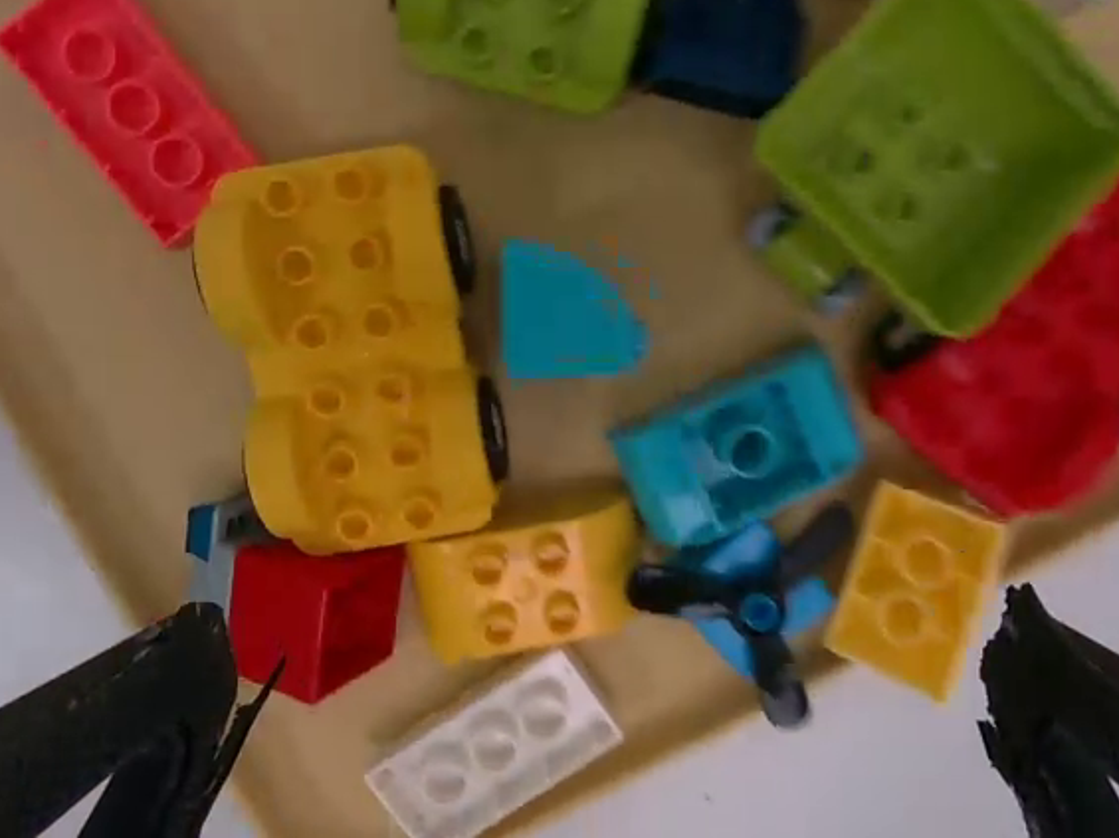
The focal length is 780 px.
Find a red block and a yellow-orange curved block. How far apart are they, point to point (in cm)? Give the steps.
Red block: pixel (127, 104), depth ~ 19.5 cm
Yellow-orange curved block: pixel (525, 581), depth ~ 20.1 cm
Difference in the image plane ~ 15.9 cm
Depth difference = 20.1 - 19.5 = 0.6 cm
Distance = sqrt(difference in the image plane**2 + depth difference**2) = sqrt(15.9**2 + 0.6**2) = 15.9 cm
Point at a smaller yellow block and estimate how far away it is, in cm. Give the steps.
Position in the image: (917, 593)
Edges: (881, 674), (950, 503)
Apparent size = sqrt((950 - 881)**2 + (674 - 503)**2) = 184 px
Actual size ~ 4.8 cm
Distance from the camera = focal length * actual size / apparent size = 780 * 4.8 / 184 = 20.3 cm
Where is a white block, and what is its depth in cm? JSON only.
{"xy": [498, 749], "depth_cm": 21.4}
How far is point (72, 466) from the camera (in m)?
0.208
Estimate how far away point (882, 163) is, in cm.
18.6
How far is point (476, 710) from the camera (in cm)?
21.2
